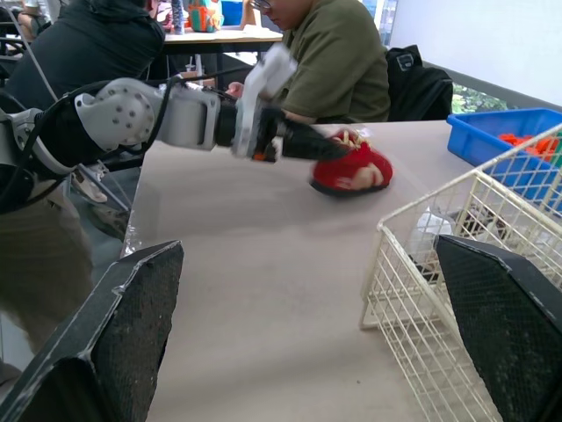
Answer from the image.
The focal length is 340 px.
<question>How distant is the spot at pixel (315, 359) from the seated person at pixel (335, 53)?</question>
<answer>77.7 cm</answer>
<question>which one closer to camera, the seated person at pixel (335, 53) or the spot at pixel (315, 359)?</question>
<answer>the spot at pixel (315, 359)</answer>
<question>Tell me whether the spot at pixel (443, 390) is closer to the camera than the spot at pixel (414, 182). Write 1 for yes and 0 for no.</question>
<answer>1</answer>
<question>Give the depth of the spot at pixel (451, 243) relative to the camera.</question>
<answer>9.4 cm</answer>
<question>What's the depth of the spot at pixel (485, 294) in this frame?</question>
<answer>7.7 cm</answer>
